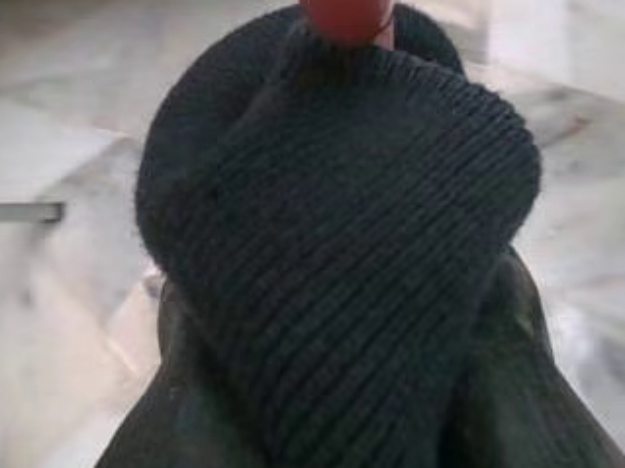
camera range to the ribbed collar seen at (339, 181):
3 inches
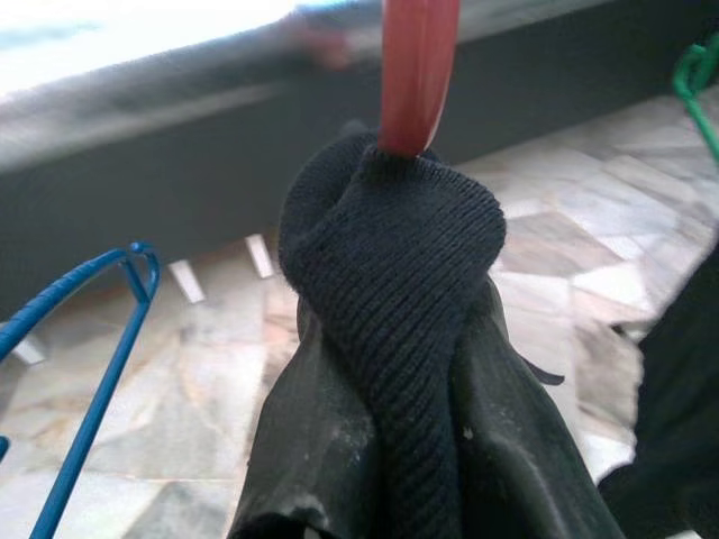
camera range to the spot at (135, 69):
31 inches
